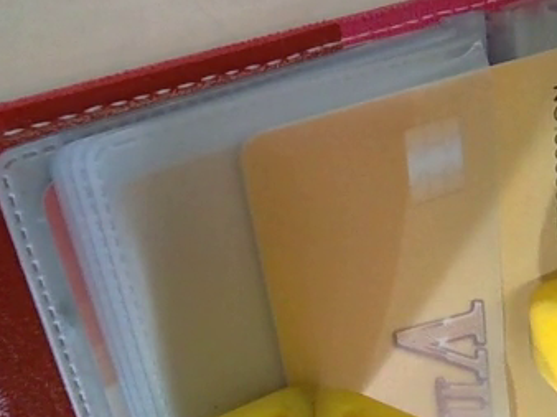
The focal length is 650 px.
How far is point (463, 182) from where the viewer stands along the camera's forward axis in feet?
0.300

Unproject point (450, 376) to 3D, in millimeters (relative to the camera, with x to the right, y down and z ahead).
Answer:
(27, 27, 103)

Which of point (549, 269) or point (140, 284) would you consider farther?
point (549, 269)

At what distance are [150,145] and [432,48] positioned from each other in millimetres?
41

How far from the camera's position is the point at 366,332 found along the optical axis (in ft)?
0.307

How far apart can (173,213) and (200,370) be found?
0.071 feet

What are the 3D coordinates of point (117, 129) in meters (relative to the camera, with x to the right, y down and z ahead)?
(-0.018, -0.009, 0.073)

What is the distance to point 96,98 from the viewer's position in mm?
75

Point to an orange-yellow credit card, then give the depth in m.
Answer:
(378, 223), 0.088 m

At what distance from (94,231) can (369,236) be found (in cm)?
3.6

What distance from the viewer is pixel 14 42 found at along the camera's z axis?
0.237 feet

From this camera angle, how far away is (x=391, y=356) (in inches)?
3.81

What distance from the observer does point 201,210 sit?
7.8 cm

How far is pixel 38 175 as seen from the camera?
2.81 inches

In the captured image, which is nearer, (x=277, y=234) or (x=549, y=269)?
(x=277, y=234)

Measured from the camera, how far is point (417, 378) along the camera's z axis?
10.0 cm
